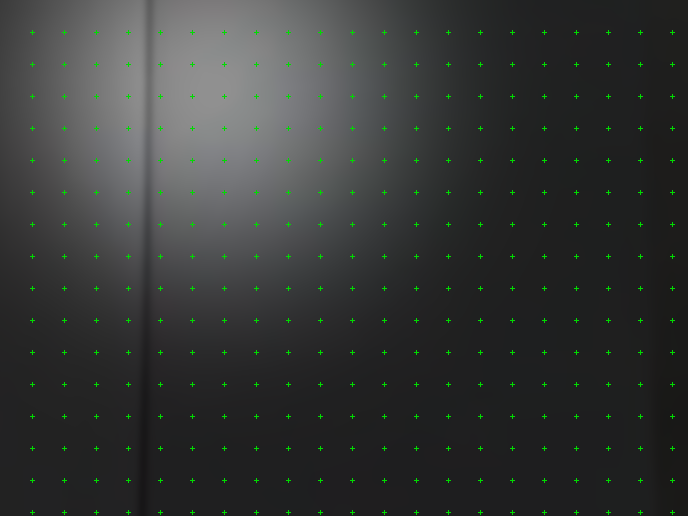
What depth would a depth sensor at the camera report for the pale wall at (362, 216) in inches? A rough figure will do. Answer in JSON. {"value_in": 31}
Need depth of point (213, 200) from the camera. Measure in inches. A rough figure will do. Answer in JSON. {"value_in": 32}
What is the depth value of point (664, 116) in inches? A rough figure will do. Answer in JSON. {"value_in": 55}
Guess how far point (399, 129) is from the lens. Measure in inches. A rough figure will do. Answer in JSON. {"value_in": 31}
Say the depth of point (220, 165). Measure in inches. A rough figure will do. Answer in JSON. {"value_in": 32}
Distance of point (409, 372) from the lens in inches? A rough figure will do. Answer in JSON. {"value_in": 31}
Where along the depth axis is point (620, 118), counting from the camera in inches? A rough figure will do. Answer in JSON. {"value_in": 30}
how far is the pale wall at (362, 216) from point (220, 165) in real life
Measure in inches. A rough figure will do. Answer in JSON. {"value_in": 5}
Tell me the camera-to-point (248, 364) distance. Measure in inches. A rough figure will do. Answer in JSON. {"value_in": 32}
